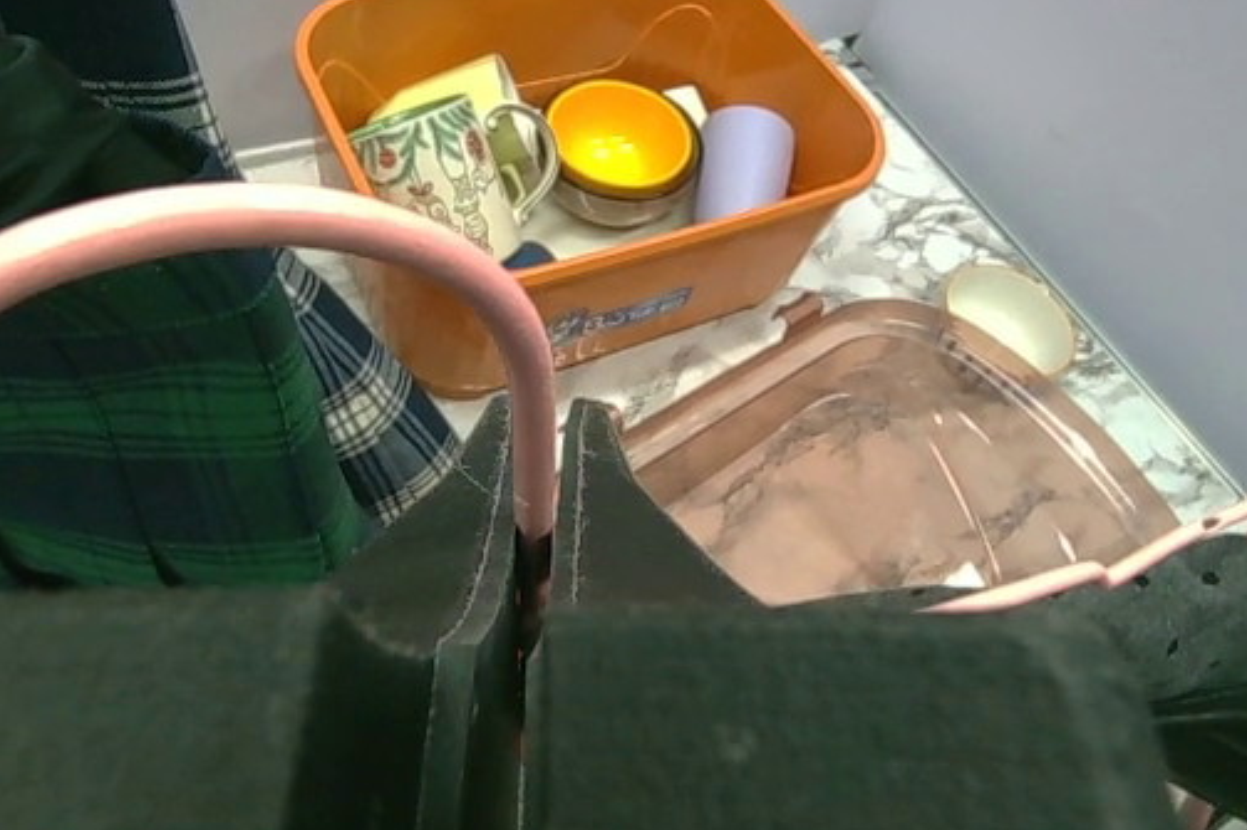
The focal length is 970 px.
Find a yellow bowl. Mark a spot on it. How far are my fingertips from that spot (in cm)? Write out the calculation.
Where the fingertips would meet: pixel (557, 422), depth ~ 14.9 cm
Yellow bowl: pixel (628, 144), depth ~ 77.1 cm
Ahead = object depth - fingertip depth = 77.1 - 14.9 = 62.2 cm
Right of the fingertips ~ 3.0 cm
Down from the fingertips ~ -14.2 cm
Distance = sqrt(ahead**2 + right**2 + down**2) = sqrt(62.2**2 + 3.0**2 + (-14.2)**2) = 63.9 cm
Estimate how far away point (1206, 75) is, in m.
0.761
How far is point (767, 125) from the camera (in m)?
0.761
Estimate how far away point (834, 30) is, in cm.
107.3
